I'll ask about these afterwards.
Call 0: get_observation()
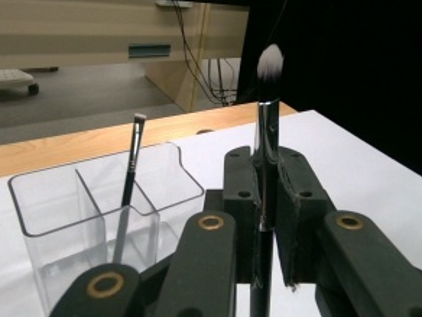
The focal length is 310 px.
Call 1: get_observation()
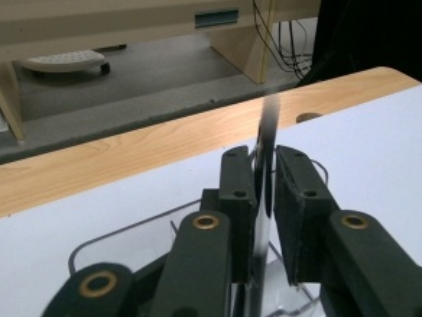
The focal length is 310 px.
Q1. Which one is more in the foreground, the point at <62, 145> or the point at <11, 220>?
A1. point at <11, 220>

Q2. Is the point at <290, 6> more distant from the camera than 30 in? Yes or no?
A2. Yes

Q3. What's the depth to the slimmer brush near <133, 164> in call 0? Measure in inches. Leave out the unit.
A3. 10.3

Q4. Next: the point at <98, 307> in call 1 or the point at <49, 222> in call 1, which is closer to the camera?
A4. point at <98, 307> in call 1

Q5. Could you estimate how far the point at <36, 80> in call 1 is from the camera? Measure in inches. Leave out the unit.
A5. 67.0

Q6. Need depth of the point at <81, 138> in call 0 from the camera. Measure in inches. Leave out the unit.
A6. 18.8

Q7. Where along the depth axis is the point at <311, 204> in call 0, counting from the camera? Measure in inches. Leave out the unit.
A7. 3.1

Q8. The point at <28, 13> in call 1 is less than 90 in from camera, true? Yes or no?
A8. Yes

